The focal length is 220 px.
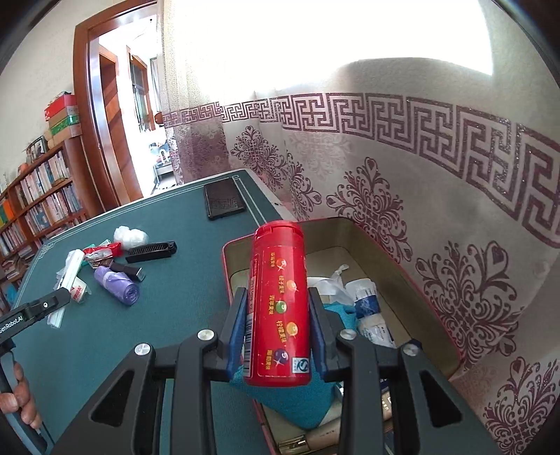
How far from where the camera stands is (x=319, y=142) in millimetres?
242

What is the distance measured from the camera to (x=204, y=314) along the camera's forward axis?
0.810 ft

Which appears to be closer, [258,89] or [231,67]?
[258,89]

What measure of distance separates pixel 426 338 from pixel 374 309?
72 mm

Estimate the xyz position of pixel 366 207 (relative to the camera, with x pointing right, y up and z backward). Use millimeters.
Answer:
(109, 39, -242)

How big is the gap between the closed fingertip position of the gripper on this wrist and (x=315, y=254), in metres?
0.191

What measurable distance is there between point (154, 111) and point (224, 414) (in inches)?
197.18

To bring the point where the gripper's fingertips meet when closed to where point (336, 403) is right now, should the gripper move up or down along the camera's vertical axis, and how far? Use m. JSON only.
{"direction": "down", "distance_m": 0.113}

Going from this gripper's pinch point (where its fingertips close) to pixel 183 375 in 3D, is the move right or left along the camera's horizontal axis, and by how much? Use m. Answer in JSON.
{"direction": "left", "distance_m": 0.031}

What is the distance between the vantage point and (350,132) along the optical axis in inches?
8.26

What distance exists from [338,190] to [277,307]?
0.216m

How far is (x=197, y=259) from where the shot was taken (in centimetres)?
32.5

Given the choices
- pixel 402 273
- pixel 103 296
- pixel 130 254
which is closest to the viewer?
pixel 402 273

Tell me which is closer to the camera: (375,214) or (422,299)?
(422,299)

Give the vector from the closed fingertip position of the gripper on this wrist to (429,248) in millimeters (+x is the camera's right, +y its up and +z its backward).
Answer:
(131, 29, -22)

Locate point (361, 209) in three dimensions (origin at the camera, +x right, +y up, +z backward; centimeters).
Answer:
(10.7, 3.8, -25.5)

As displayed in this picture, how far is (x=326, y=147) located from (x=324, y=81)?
83mm

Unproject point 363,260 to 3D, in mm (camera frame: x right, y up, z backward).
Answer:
(119, -28, -277)

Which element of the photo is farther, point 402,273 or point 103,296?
point 103,296

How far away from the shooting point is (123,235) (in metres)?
0.334

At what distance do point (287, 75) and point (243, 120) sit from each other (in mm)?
308

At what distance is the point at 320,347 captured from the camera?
0.075 m

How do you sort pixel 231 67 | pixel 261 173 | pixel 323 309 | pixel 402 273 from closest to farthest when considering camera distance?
pixel 323 309
pixel 402 273
pixel 231 67
pixel 261 173

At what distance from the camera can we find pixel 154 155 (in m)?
2.668

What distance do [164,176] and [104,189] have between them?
2.214 m

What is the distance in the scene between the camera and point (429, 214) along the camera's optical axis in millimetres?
143

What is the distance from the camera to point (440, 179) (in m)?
0.121
